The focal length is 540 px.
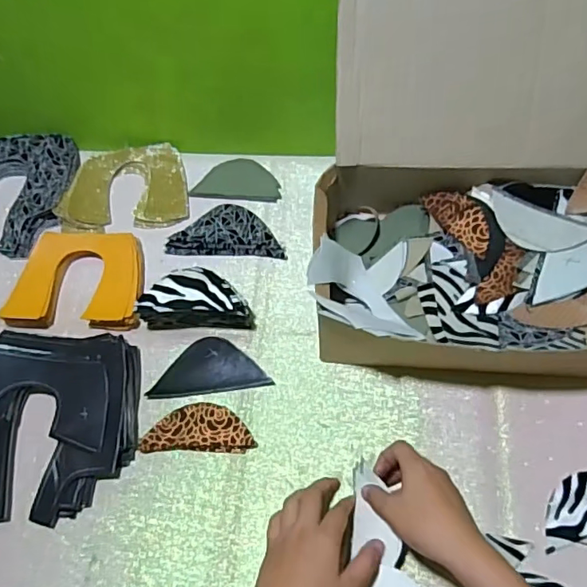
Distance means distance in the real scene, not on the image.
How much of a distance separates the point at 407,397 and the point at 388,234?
7.71 inches

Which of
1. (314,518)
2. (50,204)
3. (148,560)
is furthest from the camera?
(50,204)

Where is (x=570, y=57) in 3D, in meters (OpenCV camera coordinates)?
(0.270, -0.230, 0.525)

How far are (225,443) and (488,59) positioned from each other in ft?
1.541

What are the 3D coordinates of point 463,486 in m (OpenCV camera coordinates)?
(0.163, 0.186, 0.516)

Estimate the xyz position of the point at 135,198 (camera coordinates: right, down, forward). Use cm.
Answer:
(-20.9, -12.5, 71.2)

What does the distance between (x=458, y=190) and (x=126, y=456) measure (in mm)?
457

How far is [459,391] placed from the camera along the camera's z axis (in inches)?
22.27

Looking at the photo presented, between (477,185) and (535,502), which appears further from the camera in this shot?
(477,185)

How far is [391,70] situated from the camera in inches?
21.73

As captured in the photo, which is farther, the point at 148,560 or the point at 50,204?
the point at 50,204

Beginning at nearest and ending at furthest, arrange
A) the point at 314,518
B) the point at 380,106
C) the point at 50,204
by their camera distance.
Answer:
the point at 314,518, the point at 380,106, the point at 50,204

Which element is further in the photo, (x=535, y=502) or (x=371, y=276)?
(x=371, y=276)

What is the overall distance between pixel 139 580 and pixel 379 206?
0.471 metres

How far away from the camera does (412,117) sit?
1.860ft

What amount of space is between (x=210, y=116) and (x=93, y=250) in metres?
0.232

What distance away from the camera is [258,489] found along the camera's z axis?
1.737ft

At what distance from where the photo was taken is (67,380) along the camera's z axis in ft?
1.873

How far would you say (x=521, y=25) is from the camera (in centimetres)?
52.1

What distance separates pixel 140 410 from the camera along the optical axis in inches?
22.65

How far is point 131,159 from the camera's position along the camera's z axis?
73.9cm

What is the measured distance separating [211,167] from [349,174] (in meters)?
0.220

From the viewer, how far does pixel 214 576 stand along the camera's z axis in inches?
19.50
